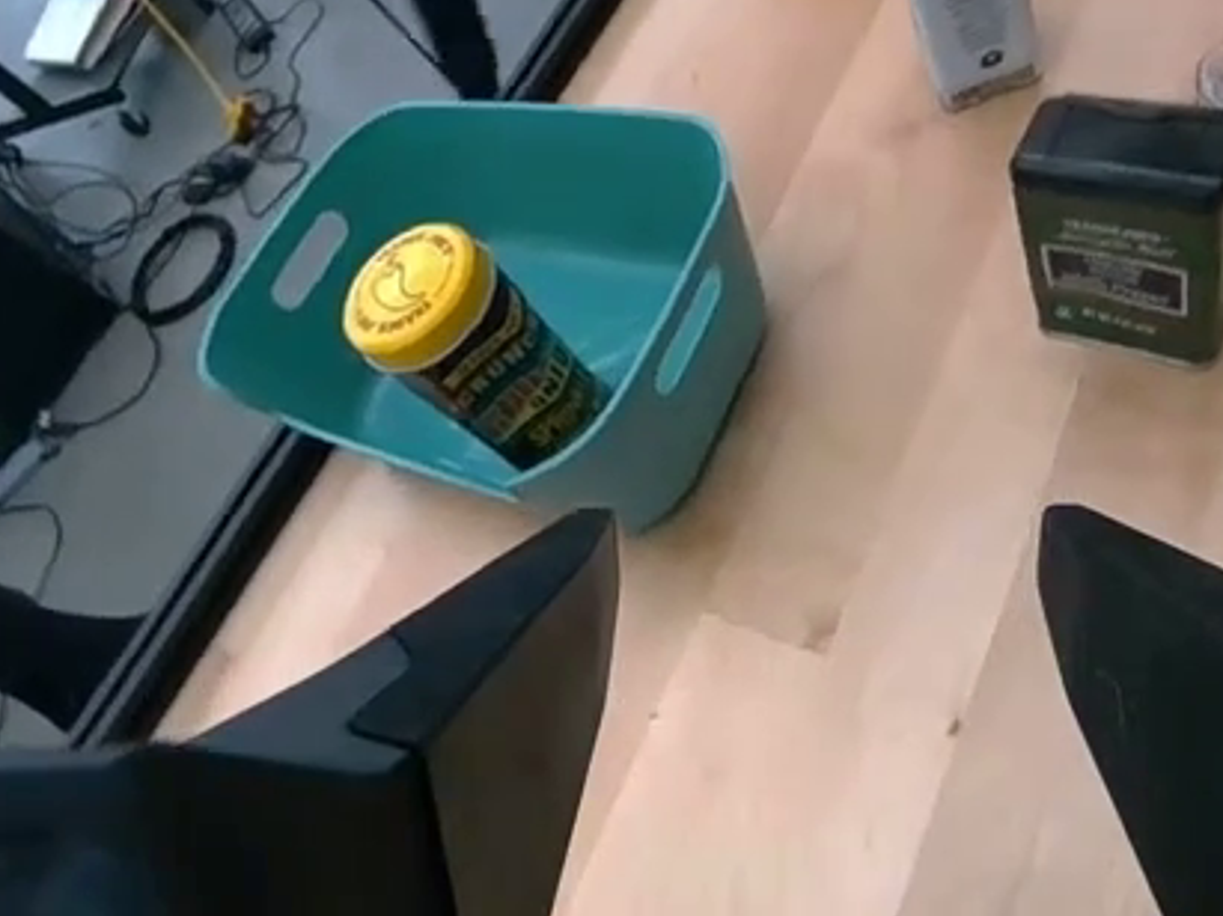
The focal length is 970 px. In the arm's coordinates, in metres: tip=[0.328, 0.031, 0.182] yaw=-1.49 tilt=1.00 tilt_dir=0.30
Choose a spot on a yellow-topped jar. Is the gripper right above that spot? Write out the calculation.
Yellow-topped jar: at (444, 328)
Spot straight below the gripper: (995, 851)
Offset right in the image ≈ -0.130 m
Offset up in the image ≈ 0.134 m
Image right, in the arm's axes = (cos(yaw), sin(yaw)) = (cos(-1.49), sin(-1.49)) = (0.081, -0.997)
Image up, in the arm's axes = (-sin(yaw), cos(yaw)) = (0.997, 0.081)
Move = offset right × image right + offset up × image up = -0.130 × (0.081, -0.997) + 0.134 × (0.997, 0.081) = (0.123, 0.140) m
New position = tip + move = (0.328, 0.031) + (0.123, 0.140) = (0.451, 0.171) m
Distance to move = √(0.123² + 0.140²) = 0.186 m
Lined up (within 0.02 m)? 0.186 ≥ 0.02, so no
